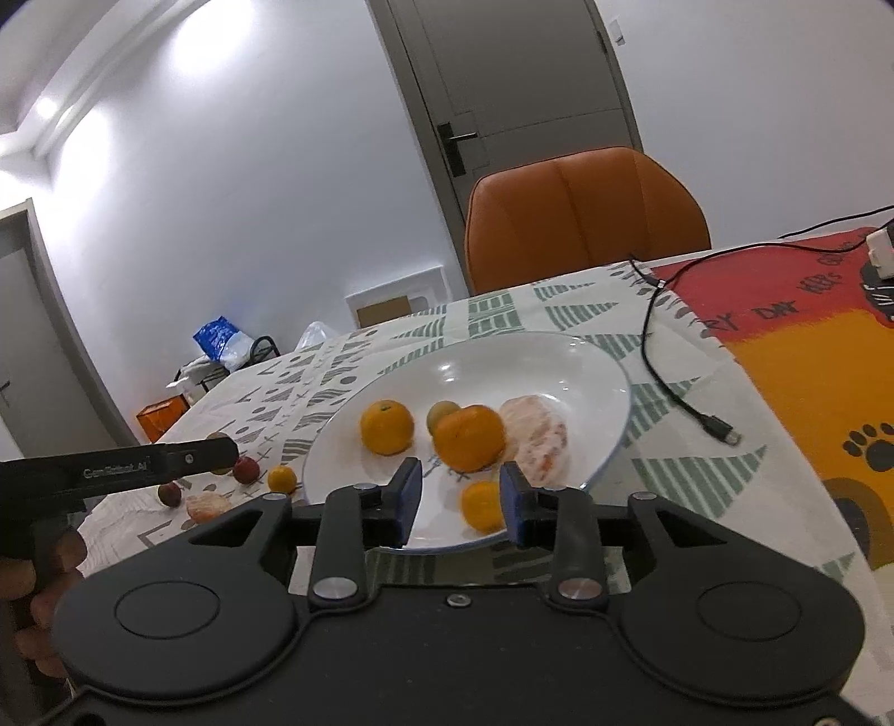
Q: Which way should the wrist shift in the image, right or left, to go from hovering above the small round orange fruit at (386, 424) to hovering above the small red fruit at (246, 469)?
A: left
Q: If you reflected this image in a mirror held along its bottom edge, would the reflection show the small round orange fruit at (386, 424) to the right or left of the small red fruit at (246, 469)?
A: right
